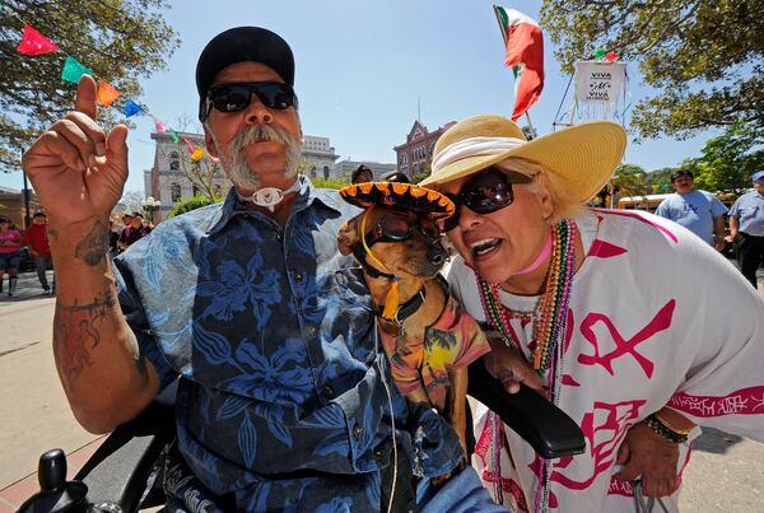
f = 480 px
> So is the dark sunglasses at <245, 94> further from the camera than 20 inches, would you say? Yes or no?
Yes.
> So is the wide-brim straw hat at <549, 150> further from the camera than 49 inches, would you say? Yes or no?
No.
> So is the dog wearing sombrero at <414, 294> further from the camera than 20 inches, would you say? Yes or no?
Yes.
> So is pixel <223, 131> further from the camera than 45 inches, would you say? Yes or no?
No.
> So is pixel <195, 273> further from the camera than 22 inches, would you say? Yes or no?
Yes.
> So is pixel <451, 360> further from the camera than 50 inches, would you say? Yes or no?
No.
